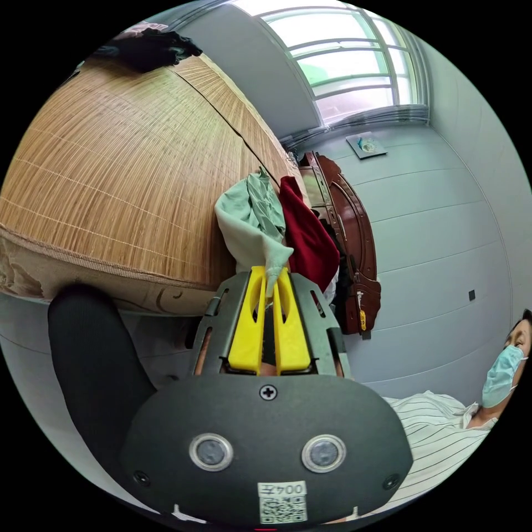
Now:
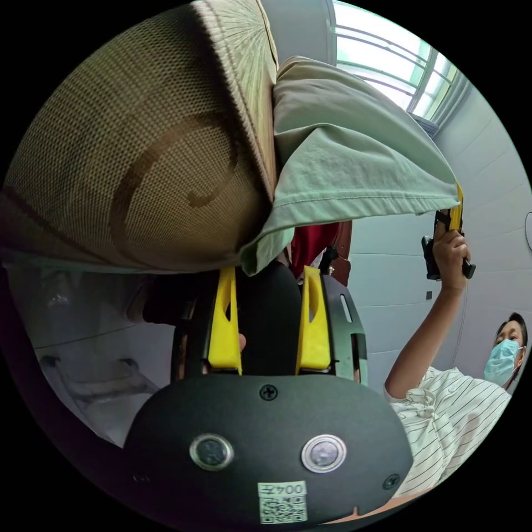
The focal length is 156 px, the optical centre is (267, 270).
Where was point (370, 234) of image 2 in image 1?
[394, 249]
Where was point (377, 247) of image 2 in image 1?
[404, 260]
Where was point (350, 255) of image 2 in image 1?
[378, 275]
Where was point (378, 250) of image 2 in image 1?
[405, 264]
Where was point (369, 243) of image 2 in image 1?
[395, 258]
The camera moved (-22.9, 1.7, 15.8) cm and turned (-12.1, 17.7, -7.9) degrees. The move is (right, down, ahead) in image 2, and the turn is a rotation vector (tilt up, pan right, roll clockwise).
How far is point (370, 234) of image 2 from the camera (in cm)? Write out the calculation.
In image 1: (394, 249)
Lens distortion: too large to triangulate
Estimated depth ≈ 161.7 cm
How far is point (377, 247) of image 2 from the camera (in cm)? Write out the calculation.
In image 1: (404, 260)
Lens distortion: too large to triangulate
Estimated depth ≈ 159.5 cm
